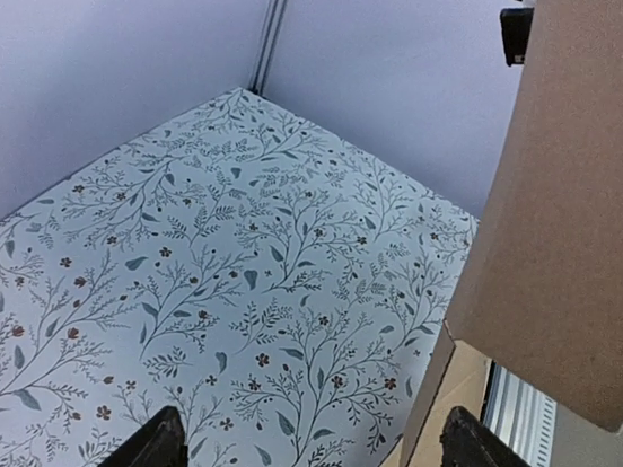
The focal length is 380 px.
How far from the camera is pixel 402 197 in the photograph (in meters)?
0.759

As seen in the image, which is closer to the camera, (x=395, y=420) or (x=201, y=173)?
(x=395, y=420)

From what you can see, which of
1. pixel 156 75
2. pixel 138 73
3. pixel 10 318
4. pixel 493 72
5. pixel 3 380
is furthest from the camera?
pixel 493 72

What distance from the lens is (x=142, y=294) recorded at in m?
0.454

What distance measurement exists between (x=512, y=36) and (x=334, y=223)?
0.413m

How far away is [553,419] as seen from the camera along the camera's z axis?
1.595 ft

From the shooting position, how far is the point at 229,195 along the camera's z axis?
0.621 m

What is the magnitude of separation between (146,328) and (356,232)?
371 mm

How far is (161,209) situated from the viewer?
55.8 centimetres

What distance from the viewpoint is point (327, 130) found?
925 mm

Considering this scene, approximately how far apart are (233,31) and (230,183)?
355 mm

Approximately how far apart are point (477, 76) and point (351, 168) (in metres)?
0.332

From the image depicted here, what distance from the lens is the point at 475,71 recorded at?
2.275ft

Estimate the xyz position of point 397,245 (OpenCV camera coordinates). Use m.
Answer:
(0.150, 0.021, 0.658)

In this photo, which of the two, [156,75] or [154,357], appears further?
[156,75]

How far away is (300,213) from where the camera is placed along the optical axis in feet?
2.098

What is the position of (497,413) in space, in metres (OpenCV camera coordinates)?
(0.271, 0.263, 0.477)

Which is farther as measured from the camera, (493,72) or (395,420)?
(493,72)

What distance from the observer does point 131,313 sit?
0.432 m

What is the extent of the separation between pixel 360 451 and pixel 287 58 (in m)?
0.831

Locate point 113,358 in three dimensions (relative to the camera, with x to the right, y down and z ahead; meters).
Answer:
(-0.227, 0.143, 0.386)

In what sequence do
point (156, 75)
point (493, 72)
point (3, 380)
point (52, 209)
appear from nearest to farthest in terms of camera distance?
point (3, 380), point (52, 209), point (156, 75), point (493, 72)

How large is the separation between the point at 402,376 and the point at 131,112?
60.8 cm
